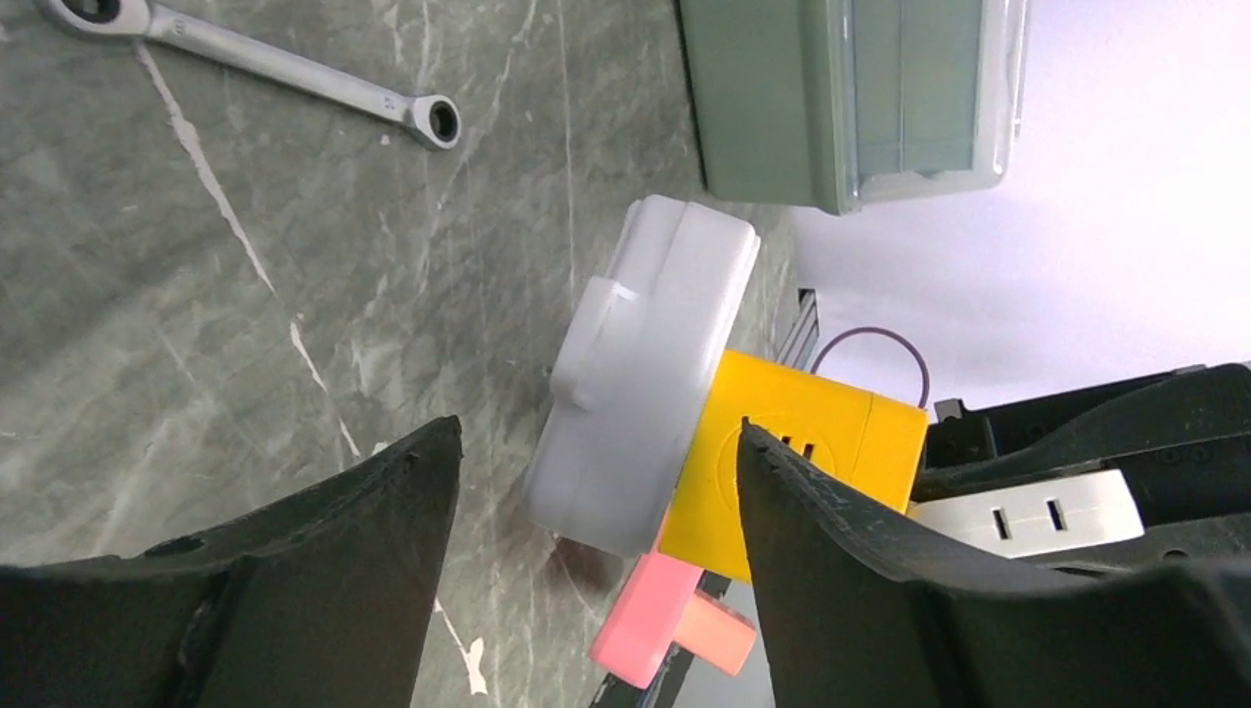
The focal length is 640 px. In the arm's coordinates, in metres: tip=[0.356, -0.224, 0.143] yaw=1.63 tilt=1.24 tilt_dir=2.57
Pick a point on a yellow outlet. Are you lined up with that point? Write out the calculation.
Yellow outlet: pixel (857, 431)
Spot straight below the gripper: (577, 430)
Offset right in the picture ≈ 0.051 m
Offset up in the picture ≈ -0.001 m
Picture right, in the arm's axes = (cos(yaw), sin(yaw)) = (cos(1.63), sin(1.63)) = (-0.059, 0.998)
Picture up, in the arm's axes = (-sin(yaw), cos(yaw)) = (-0.998, -0.059)
Move = offset right × picture right + offset up × picture up = 0.051 × (-0.059, 0.998) + (-0.001) × (-0.998, -0.059) = (-0.002, 0.051) m
Goal = tip + move = (0.356, -0.224) + (-0.002, 0.051) = (0.354, -0.173) m
Length of the move = √((-0.002)² + 0.051²) = 0.051 m
Lined up (within 0.02 m)? 0.051 ≥ 0.02, so no
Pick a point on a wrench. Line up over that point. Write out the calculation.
Wrench: pixel (275, 62)
Spot straight below the gripper: (577, 430)
Offset right in the picture ≈ -0.005 m
Offset up in the picture ≈ 0.111 m
Picture right, in the arm's axes = (cos(yaw), sin(yaw)) = (cos(1.63), sin(1.63)) = (-0.059, 0.998)
Picture up, in the arm's axes = (-sin(yaw), cos(yaw)) = (-0.998, -0.059)
Move = offset right × picture right + offset up × picture up = -0.005 × (-0.059, 0.998) + 0.111 × (-0.998, -0.059) = (-0.110, -0.012) m
Goal = tip + move = (0.356, -0.224) + (-0.110, -0.012) = (0.246, -0.236) m
Length of the move = √((-0.110)² + (-0.012)²) = 0.111 m
Lined up before the move (within 0.02 m)? 0.111 ≥ 0.02, so no
